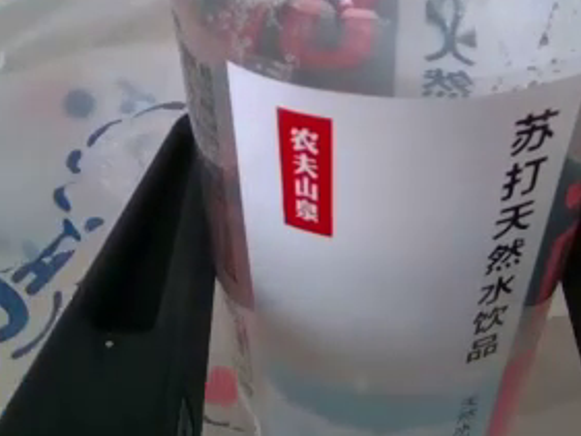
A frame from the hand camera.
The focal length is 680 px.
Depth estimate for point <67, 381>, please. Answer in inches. 2.9 in
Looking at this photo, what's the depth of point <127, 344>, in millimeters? 78 mm
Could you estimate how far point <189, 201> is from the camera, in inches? 3.8 in
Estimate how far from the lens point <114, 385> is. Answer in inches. 2.9 in
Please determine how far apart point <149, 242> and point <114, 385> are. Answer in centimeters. 2.3 cm
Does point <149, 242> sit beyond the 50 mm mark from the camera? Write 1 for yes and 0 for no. 1
